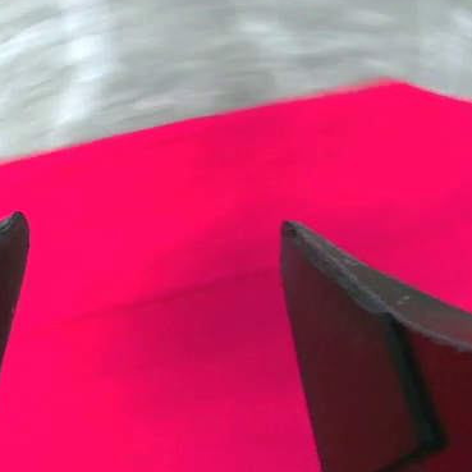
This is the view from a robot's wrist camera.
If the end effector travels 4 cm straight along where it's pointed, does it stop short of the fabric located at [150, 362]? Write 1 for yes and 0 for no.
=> 0
